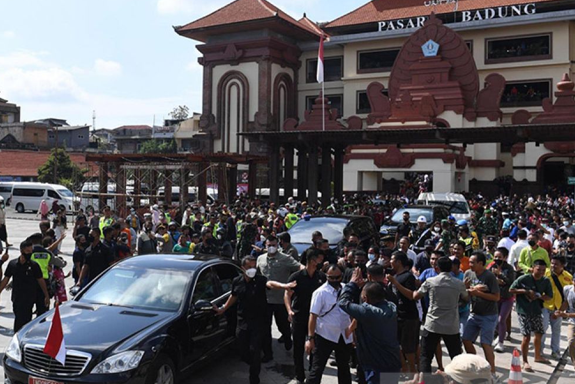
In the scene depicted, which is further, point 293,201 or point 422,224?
point 293,201

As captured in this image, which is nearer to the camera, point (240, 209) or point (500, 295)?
point (500, 295)

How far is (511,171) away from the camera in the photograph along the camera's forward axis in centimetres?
4089

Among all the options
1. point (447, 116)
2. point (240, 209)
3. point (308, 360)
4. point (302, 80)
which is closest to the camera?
point (308, 360)

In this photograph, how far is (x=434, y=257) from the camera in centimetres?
862

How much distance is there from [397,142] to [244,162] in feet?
24.9

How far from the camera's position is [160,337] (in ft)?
20.5

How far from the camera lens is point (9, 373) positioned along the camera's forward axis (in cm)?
610

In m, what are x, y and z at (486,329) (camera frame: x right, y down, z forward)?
(2.48, 1.71, 7.42)

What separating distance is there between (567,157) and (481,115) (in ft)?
20.6

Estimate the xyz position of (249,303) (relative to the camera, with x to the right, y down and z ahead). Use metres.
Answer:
(-0.45, 1.34, 7.06)

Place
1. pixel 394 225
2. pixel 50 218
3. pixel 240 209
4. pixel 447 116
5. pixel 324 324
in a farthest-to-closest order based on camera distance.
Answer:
pixel 447 116
pixel 50 218
pixel 240 209
pixel 394 225
pixel 324 324

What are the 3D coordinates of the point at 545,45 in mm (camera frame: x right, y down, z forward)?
(17209, -9805, 40103)

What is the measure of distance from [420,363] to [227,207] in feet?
50.2

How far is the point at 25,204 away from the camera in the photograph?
3856 cm

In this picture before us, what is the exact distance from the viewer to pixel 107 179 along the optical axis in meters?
28.5

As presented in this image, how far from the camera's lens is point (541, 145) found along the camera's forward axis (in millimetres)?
38181

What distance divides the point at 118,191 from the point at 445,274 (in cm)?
2264

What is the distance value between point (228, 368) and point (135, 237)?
856 cm

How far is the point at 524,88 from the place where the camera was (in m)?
41.0

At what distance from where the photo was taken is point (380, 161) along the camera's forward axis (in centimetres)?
3791

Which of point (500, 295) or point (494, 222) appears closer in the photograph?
point (500, 295)

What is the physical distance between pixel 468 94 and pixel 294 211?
913 inches
